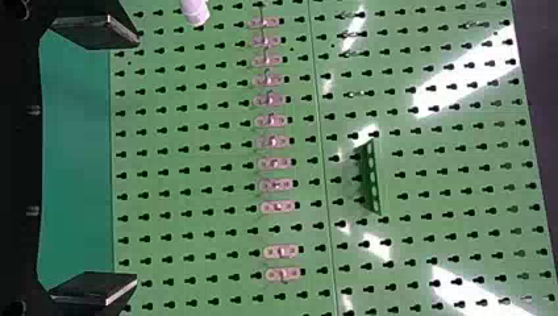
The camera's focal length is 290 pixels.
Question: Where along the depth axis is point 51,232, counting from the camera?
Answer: 48.3 centimetres

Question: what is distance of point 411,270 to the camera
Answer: 63.7 centimetres

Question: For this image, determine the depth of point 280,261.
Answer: 64.3 centimetres

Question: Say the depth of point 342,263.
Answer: 63.8 centimetres

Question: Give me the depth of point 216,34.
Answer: 69.5 centimetres

